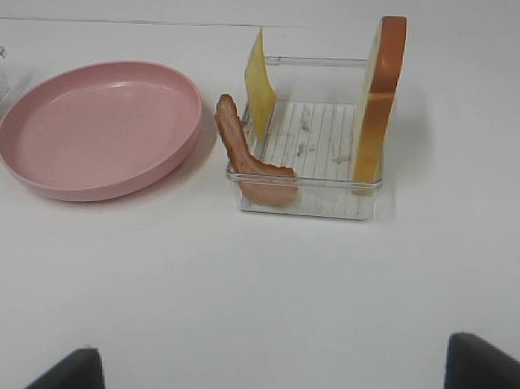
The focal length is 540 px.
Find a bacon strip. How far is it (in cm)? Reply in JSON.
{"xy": [277, 196], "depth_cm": 46.6}
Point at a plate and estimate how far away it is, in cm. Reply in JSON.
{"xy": [101, 129], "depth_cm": 57.2}
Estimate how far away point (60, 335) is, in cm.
41.5
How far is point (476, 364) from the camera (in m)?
0.103
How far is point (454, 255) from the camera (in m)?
0.446
